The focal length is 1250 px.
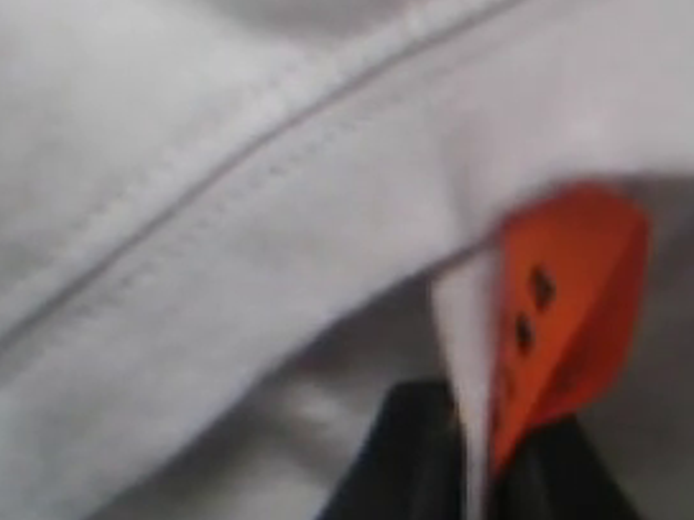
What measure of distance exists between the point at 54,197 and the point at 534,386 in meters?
0.05

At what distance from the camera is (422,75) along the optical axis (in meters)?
0.11

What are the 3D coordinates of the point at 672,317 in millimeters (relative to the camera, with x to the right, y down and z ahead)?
(32, 6, 121)

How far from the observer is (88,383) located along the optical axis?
0.394 feet

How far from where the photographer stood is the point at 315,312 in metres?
0.12

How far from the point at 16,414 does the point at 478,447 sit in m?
0.04

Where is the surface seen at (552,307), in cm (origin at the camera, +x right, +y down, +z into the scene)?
(1.7, 0.4, 10.5)

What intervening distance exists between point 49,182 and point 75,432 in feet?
0.08

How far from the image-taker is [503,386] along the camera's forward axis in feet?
0.36

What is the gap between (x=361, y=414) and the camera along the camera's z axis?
0.12 meters

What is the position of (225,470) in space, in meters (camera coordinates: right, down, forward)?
(-0.012, 0.020, 0.127)

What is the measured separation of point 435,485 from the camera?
0.10 metres

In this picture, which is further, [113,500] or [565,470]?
[113,500]

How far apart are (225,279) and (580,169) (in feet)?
0.11

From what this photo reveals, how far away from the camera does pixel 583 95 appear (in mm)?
112

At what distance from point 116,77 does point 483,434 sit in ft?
0.15

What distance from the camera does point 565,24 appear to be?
0.373 feet

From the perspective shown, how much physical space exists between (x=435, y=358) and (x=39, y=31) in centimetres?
4.7

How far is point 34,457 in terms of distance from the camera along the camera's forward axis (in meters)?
0.12
